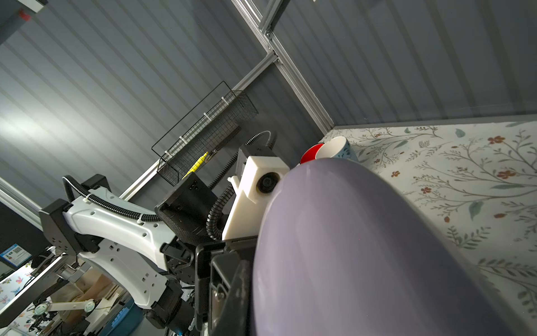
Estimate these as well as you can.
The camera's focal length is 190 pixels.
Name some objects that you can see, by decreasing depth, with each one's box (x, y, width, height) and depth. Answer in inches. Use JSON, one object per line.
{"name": "black wire basket", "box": [151, 81, 107, 105], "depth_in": 28.8}
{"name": "red cup", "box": [300, 143, 24, 21], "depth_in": 22.3}
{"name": "light blue cup", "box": [315, 136, 43, 26], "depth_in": 17.5}

